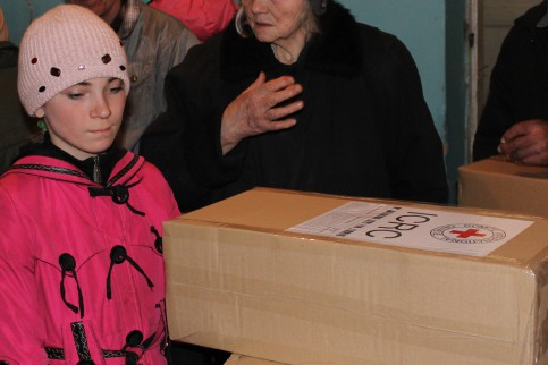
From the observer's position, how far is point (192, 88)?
190cm

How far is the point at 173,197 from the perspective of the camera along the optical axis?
1.60m

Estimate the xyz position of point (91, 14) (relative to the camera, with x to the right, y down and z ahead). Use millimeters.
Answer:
(-337, -311, 1557)

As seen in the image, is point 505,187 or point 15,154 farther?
point 15,154

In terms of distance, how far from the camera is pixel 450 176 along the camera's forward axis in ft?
12.1

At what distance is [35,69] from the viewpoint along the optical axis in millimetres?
1487

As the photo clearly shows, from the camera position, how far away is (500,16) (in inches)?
215

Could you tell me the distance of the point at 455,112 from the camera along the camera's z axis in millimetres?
3648

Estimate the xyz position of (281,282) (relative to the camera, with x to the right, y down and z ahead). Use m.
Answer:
(0.01, 0.14, 1.22)

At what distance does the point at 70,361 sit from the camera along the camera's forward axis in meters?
1.42

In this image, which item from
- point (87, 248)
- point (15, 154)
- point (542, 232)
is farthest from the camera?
point (15, 154)

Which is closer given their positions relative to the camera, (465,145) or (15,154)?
(15,154)

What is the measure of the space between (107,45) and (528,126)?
961mm

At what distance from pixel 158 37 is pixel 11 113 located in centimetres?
77

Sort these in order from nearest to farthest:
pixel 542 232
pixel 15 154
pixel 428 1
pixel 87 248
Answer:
pixel 542 232 → pixel 87 248 → pixel 15 154 → pixel 428 1

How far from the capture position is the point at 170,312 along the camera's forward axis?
1.34 metres

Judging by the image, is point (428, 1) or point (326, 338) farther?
point (428, 1)

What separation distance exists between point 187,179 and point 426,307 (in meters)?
0.81

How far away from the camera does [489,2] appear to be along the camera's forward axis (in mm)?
5516

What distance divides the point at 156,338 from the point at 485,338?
65 centimetres

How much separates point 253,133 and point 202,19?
1.50 meters

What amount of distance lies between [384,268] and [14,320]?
0.63 metres

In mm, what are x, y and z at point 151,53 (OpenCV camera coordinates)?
(-416, -437, 2867)
